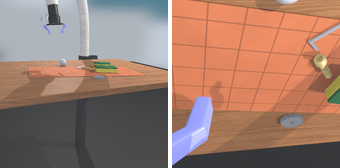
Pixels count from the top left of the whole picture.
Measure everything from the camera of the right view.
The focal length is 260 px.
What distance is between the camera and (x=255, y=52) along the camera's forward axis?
36.6 centimetres

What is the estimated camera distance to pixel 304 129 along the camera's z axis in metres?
0.592

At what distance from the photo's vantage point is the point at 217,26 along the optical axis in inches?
12.74

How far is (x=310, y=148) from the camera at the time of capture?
2.791 meters

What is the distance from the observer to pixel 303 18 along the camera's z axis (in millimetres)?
324

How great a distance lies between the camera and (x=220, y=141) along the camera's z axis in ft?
1.984

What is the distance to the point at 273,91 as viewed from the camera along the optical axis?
45.0 centimetres

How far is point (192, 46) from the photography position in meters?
0.348

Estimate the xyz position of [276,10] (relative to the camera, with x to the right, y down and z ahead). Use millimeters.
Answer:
(25, -90, 312)

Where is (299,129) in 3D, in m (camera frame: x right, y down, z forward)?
(0.101, 0.106, 0.589)

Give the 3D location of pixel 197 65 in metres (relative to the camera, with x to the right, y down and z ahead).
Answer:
(-0.085, -0.027, 0.379)

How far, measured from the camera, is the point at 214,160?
9.263ft
